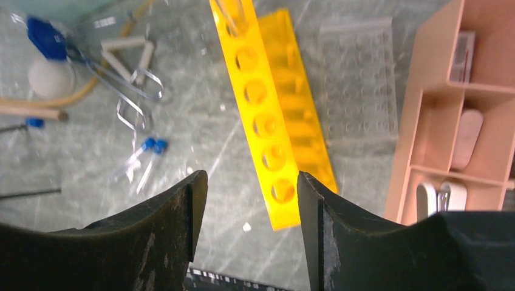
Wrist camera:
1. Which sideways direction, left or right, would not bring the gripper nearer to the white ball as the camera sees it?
right
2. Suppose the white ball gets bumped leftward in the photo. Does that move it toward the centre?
no
